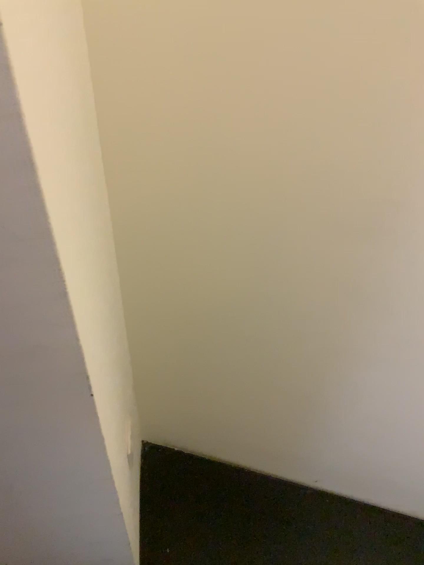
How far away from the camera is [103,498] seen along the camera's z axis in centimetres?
86

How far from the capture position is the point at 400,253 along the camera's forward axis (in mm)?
779

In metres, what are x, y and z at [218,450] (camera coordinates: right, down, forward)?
(0.02, 0.53, 1.43)

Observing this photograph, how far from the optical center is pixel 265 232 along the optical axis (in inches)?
32.8

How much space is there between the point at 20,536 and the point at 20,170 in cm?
85

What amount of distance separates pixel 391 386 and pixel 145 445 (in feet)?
2.71

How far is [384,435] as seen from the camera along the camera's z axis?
114cm

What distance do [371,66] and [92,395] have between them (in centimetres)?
56

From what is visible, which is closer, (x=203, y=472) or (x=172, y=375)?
(x=172, y=375)

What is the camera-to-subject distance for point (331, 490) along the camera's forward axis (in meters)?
1.39

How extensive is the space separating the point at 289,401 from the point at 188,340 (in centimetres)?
30

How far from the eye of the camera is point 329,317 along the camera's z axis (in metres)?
0.93

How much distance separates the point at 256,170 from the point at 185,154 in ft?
0.39

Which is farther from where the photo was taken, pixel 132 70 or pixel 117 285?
pixel 117 285

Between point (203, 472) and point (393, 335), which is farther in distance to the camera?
point (203, 472)

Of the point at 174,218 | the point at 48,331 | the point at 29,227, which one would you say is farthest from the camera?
the point at 174,218

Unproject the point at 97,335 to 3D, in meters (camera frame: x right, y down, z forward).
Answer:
(-0.17, 0.09, 0.71)

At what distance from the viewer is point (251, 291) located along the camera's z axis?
938 millimetres

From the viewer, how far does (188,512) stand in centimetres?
135

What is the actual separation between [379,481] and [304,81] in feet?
3.60

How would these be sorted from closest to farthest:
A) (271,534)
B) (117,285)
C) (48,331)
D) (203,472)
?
(48,331) → (117,285) → (271,534) → (203,472)

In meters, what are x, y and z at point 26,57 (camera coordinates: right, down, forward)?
(-0.14, -0.16, 0.35)

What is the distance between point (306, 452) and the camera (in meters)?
1.29
